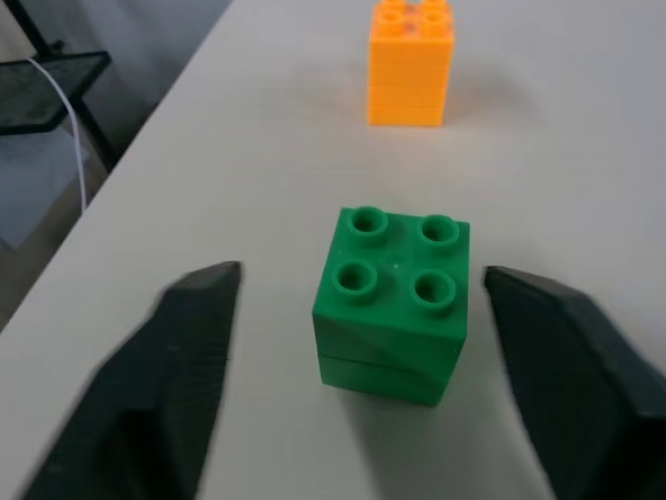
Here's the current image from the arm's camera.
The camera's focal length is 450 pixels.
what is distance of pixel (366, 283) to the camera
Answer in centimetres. 9.9 cm
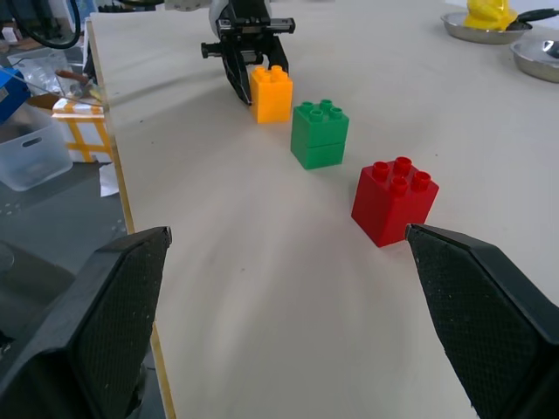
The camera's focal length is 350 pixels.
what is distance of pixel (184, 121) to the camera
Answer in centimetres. 31.7 cm
